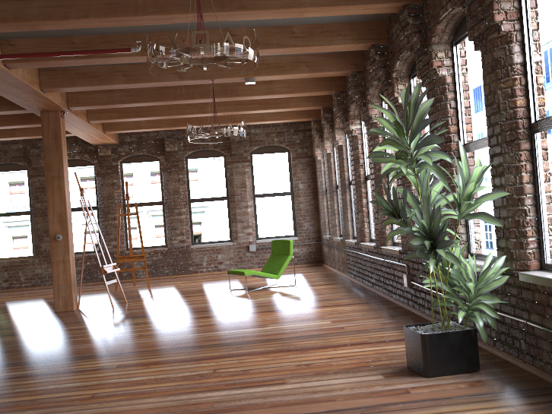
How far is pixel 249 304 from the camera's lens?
9.51 meters

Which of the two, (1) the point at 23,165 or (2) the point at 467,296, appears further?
(1) the point at 23,165

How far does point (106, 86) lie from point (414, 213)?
5.64 metres

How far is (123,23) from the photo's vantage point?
6.35 m

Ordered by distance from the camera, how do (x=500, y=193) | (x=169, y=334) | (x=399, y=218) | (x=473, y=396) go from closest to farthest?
(x=473, y=396) → (x=500, y=193) → (x=399, y=218) → (x=169, y=334)

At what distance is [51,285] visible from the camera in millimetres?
15118

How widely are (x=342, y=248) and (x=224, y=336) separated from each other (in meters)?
5.53

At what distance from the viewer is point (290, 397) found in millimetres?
4498

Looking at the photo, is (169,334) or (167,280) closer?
(169,334)

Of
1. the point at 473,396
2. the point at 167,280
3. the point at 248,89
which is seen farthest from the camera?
the point at 167,280

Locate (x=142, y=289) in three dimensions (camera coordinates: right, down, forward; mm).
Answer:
(-2576, 1587, 13093)

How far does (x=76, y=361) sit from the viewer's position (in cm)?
634

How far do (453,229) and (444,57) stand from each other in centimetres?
160

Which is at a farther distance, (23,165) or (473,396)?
(23,165)

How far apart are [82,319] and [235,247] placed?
20.8ft

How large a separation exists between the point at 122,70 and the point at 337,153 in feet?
15.1

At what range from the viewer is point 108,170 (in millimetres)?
15186

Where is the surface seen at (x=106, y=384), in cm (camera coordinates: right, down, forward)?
(-132, 139, 532)

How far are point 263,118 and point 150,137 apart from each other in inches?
122

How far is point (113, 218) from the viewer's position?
599 inches

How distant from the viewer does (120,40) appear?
759cm

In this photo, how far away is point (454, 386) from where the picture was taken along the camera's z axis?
444cm

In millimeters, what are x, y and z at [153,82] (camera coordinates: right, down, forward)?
(-1644, -1671, 9069)
